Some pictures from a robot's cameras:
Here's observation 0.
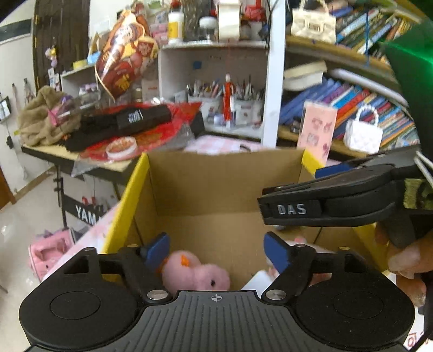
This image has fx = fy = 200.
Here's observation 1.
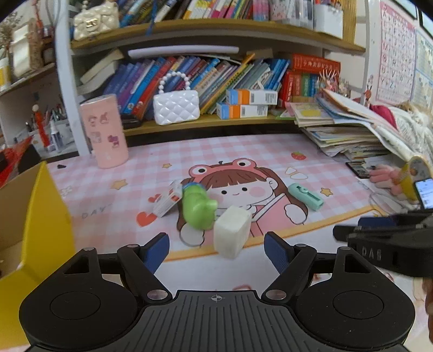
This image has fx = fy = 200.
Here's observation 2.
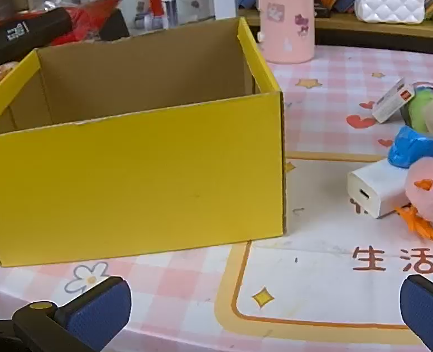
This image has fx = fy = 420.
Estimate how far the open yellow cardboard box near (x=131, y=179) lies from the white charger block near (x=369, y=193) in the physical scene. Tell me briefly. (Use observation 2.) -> About 7.1 in apart.
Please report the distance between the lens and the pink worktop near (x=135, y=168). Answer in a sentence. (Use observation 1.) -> I'd say 16.5 in.
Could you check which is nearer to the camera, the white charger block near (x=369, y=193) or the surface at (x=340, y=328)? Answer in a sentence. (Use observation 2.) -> The surface at (x=340, y=328) is nearer.
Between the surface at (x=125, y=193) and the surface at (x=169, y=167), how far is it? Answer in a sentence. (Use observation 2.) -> That's roughly 1.5 in.
